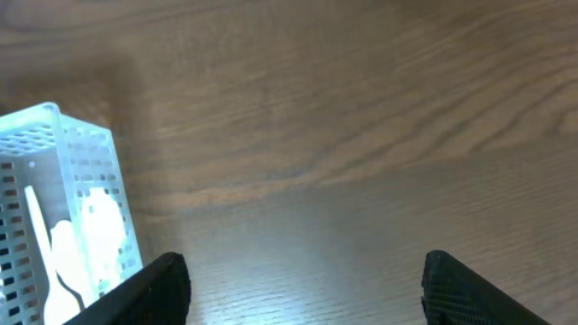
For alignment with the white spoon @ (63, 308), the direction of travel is left.
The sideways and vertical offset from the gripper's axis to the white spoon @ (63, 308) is 227 mm left and 230 mm down.
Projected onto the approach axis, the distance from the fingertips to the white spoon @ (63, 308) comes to 197 mm.
